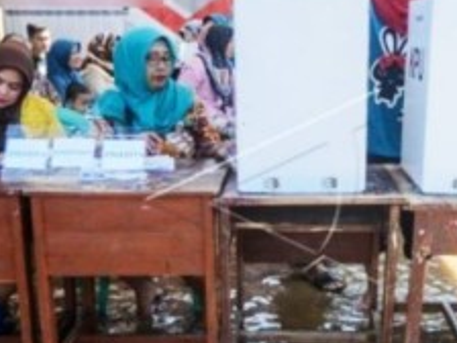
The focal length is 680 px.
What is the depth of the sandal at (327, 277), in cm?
386.5
